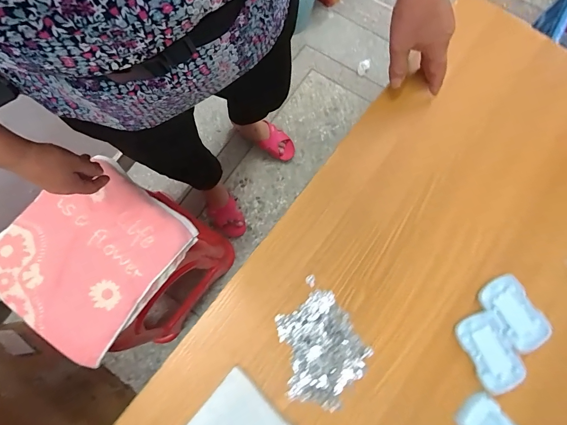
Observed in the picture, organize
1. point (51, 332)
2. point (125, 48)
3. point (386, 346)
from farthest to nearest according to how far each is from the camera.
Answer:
point (51, 332) → point (386, 346) → point (125, 48)

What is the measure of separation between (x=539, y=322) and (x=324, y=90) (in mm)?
1137

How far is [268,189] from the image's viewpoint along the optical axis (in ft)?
4.08

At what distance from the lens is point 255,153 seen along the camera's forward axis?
1.26m

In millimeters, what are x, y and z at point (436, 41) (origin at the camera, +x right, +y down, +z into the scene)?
(189, -211, 405)

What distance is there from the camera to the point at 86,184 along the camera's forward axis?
0.51 meters

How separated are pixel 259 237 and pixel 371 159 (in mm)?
781

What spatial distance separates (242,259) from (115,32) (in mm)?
994

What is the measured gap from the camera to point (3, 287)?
2.146ft

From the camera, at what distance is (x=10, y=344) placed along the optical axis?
88.5cm

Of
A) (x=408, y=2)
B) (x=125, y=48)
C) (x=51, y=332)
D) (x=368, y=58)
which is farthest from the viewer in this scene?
(x=368, y=58)

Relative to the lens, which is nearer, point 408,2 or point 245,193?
point 408,2

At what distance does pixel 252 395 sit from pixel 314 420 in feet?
0.27

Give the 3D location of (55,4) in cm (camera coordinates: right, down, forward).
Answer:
(-14.2, -13.0, 19.4)

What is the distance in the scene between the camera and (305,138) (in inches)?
51.06

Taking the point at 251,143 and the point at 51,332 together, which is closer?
the point at 51,332

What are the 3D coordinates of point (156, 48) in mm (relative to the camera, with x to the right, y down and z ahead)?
(-109, -141, 271)

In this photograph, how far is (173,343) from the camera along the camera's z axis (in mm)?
1170

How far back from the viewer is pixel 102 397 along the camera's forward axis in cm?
94.6

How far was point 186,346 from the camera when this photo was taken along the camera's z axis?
16.19 inches

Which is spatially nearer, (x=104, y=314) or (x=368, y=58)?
(x=104, y=314)

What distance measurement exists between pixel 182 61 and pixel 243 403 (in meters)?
0.39

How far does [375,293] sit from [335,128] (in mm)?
986
